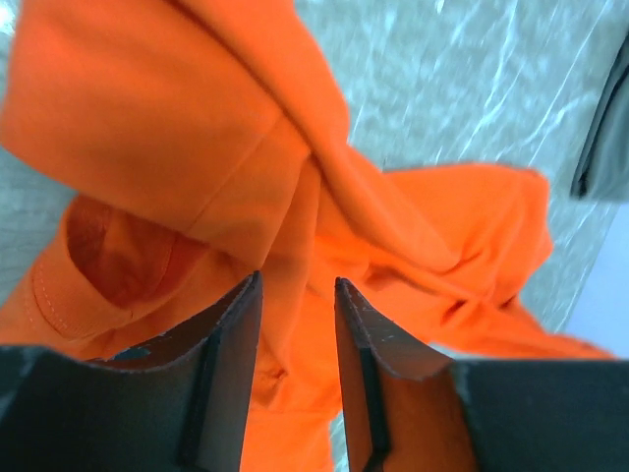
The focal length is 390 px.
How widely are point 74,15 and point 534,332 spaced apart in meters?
0.409

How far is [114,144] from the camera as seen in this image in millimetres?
123

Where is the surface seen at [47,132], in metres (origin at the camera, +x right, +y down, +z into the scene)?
(-0.082, -0.033, 0.117)

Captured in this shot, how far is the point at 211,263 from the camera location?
0.167m

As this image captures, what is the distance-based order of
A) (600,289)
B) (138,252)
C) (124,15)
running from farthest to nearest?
1. (600,289)
2. (138,252)
3. (124,15)

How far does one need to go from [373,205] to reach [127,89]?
12.5 cm

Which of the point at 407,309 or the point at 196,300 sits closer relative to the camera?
the point at 196,300

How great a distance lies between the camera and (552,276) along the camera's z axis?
0.536 metres

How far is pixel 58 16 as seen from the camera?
11.0 centimetres

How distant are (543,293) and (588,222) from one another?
0.135 m

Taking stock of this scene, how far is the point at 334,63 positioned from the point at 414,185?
0.105 m

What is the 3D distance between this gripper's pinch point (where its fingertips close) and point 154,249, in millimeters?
61

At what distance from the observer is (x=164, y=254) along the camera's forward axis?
158mm

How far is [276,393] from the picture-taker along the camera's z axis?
0.772ft

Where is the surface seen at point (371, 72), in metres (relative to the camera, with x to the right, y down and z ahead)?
(0.034, -0.097, 0.223)

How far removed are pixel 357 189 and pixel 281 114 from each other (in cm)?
5.5

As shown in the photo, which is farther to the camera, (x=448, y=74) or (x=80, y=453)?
(x=448, y=74)

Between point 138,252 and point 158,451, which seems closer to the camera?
point 158,451

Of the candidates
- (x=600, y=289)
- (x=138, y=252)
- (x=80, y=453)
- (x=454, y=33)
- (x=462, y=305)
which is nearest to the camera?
(x=80, y=453)

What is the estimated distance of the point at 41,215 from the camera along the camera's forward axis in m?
0.146

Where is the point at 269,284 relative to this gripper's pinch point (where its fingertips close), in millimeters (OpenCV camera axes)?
(-15, 5, 38)

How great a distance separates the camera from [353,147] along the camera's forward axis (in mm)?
229

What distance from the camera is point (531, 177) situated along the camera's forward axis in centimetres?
33.7

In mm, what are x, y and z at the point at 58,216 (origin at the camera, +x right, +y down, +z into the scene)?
(-100, -9, 149)

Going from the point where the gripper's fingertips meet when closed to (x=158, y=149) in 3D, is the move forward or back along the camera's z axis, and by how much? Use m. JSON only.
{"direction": "back", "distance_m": 0.025}

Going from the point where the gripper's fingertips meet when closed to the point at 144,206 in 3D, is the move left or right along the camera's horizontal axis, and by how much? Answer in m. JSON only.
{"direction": "left", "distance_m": 0.051}

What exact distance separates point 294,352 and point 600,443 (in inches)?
9.08
